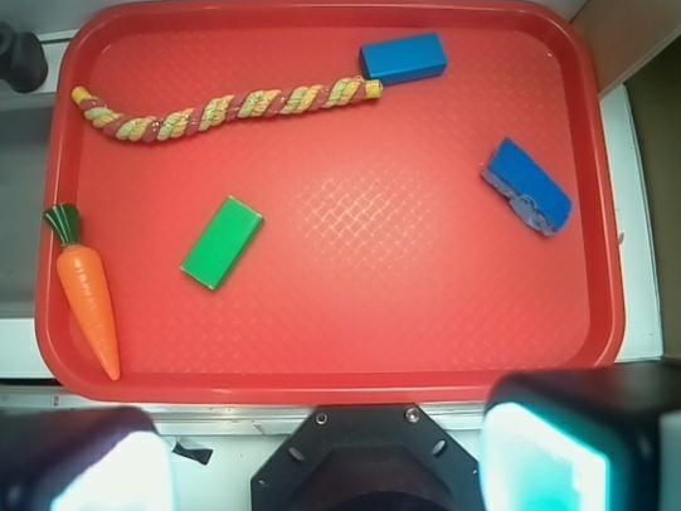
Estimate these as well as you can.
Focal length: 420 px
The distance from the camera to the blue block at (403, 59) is 31.2 cm.
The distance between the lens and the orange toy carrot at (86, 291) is 26.9 cm.
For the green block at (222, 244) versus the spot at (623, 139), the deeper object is the spot at (623, 139).
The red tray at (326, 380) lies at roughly 27.9 cm from the camera.
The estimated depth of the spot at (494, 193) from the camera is 31.2 cm.
